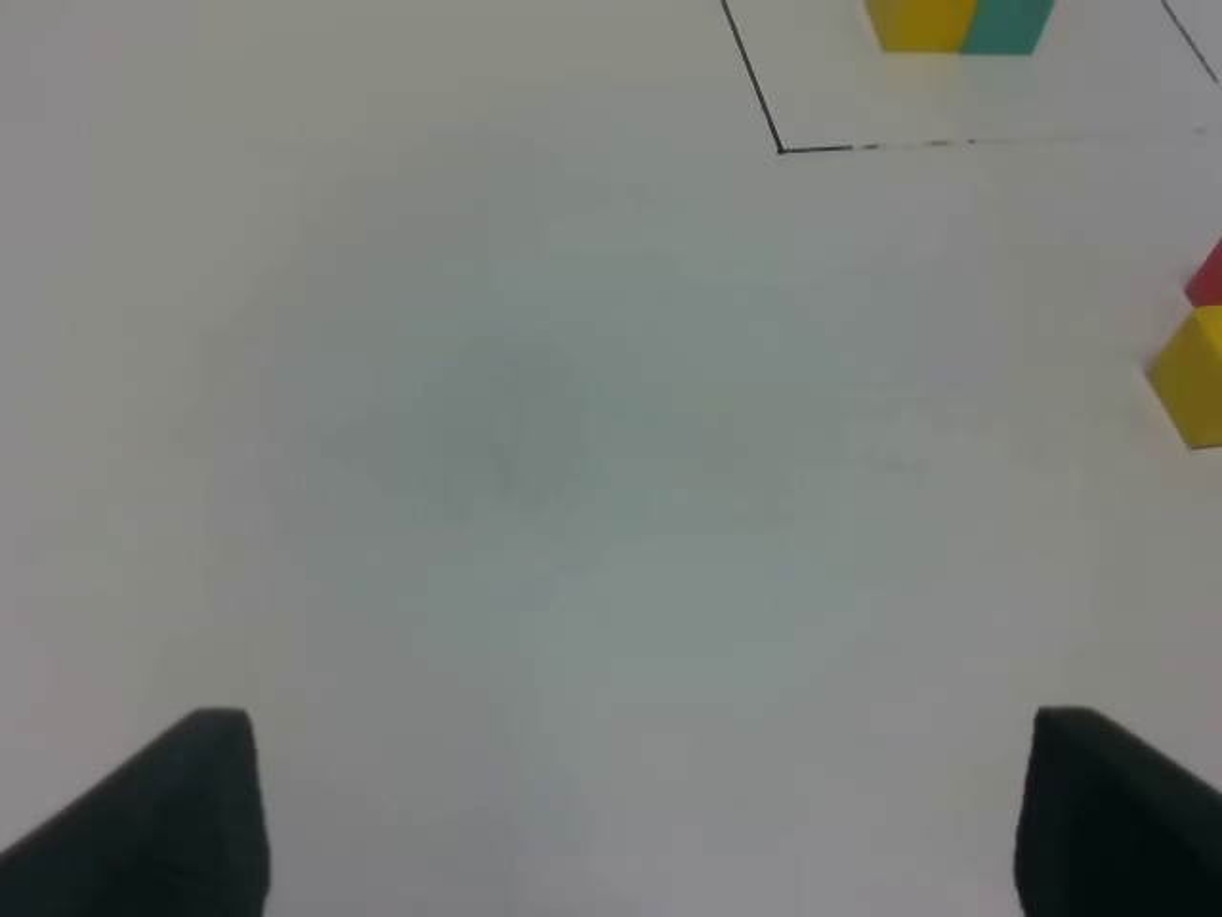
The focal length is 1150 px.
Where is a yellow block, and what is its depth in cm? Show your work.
Location: (1186, 373)
Endpoints: (1185, 321), (1185, 440)
Size in the image = 440 - 321 = 119 px
Physical size ≈ 4.5 cm
Distance = focal length · physical size / size in the image = 1150 · 4.5 / 119 = 43.5 cm
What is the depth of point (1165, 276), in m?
0.491
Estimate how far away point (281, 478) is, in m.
0.393
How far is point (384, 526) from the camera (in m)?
0.387
